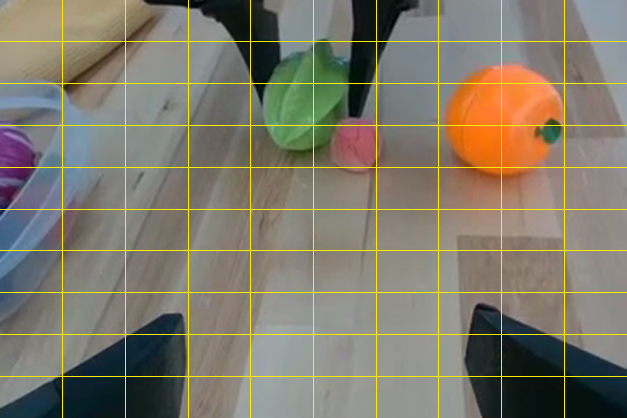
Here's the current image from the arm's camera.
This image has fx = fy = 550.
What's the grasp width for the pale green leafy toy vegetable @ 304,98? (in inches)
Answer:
1.8 in.
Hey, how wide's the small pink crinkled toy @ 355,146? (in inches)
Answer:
1.1 in.
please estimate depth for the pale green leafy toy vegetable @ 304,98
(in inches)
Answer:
12.2 in.
